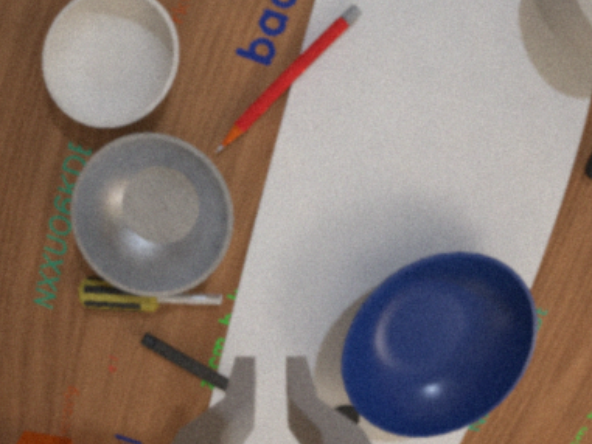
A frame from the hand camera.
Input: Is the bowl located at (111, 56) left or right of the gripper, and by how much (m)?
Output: It comes to 0.100 m to the left.
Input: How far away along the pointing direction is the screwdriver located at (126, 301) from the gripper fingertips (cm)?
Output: 13.3 cm forward.
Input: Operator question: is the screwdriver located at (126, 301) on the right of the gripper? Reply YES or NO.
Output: NO
